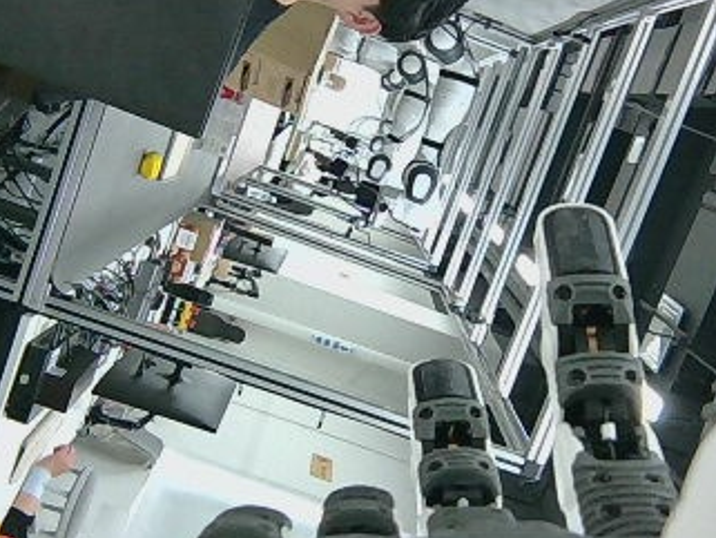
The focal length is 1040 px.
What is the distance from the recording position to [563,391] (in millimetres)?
212

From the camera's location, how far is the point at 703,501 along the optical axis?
79mm

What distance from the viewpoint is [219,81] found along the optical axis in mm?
657

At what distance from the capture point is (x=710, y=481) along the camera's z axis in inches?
3.14

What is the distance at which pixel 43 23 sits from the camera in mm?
663

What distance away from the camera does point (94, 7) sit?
2.155 ft

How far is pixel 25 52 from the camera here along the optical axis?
668mm

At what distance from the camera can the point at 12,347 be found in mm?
2284

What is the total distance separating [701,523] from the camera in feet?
0.258
